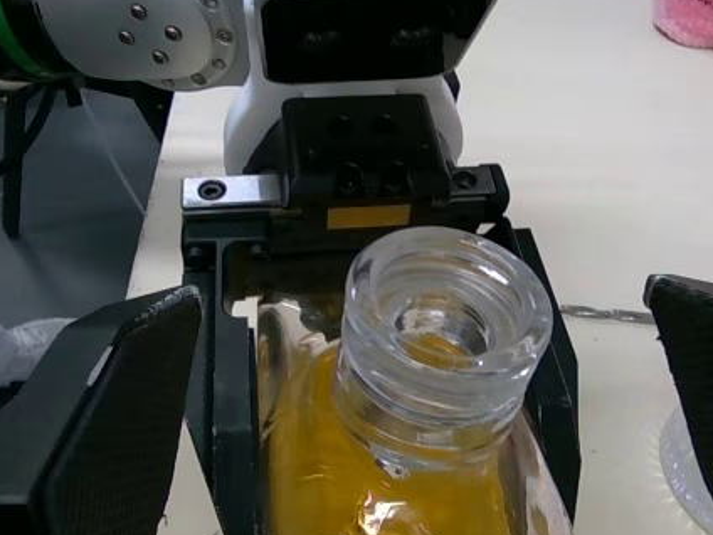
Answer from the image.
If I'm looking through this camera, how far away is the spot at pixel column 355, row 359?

9.9 centimetres

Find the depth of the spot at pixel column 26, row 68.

23.6 centimetres

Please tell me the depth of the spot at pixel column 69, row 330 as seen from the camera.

7.7 centimetres

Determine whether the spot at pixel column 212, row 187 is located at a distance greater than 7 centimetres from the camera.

yes

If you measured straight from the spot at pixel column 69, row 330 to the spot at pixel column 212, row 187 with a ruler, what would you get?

7.3 centimetres

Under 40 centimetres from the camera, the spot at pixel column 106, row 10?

yes

